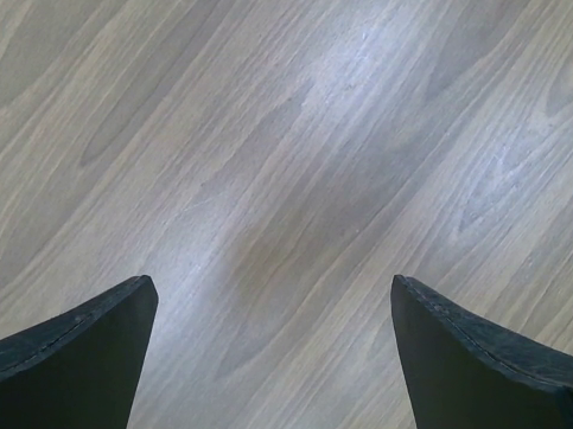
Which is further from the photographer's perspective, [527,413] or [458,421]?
[458,421]

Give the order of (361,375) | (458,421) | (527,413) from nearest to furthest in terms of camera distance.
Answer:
(527,413)
(458,421)
(361,375)

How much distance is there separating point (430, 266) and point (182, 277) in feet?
0.508

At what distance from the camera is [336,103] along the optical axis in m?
0.289

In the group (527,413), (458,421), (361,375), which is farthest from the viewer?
(361,375)

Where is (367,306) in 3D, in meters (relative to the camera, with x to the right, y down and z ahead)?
(0.050, 0.057, 0.287)

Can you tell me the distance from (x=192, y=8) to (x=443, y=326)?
10.22 inches

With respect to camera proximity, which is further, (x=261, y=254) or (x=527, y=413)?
(x=261, y=254)

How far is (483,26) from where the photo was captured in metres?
0.289

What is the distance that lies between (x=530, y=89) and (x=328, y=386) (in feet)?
0.738

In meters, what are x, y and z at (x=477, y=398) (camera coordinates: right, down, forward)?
(0.035, 0.034, 0.083)

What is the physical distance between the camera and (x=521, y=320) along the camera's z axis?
0.941ft

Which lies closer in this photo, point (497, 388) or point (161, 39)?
point (497, 388)

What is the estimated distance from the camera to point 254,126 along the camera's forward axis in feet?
0.949

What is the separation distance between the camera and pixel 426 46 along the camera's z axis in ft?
0.949

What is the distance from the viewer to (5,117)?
11.43 inches

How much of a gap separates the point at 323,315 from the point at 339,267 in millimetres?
32

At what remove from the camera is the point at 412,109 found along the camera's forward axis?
289mm

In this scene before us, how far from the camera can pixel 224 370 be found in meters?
0.287

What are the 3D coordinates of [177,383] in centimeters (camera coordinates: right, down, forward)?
(-6.9, 10.6, 28.7)

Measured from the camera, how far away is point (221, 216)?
28.9 cm

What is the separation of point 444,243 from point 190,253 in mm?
158

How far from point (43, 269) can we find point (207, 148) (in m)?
0.128
